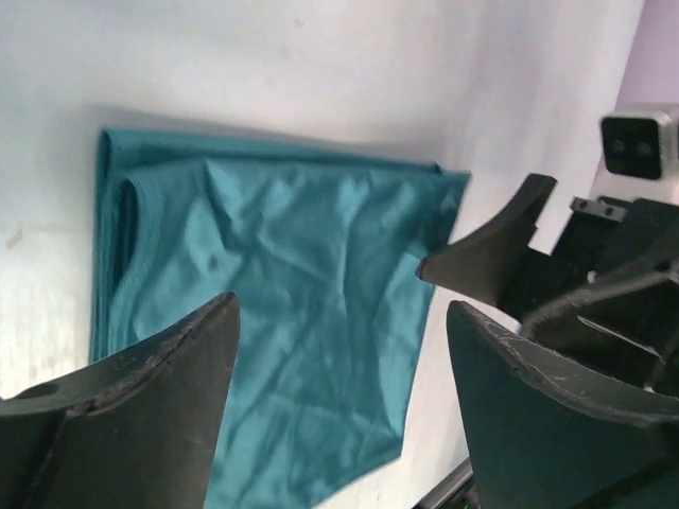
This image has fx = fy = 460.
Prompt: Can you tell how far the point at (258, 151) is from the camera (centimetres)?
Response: About 20.3 cm.

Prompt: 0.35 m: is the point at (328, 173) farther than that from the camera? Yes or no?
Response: No.

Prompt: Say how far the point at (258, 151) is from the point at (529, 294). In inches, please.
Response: About 8.2 in.

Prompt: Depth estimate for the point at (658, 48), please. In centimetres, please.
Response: About 66.3 cm.

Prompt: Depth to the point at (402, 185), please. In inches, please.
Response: About 11.5 in.

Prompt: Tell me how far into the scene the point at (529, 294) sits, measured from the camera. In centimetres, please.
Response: About 30.7 cm.

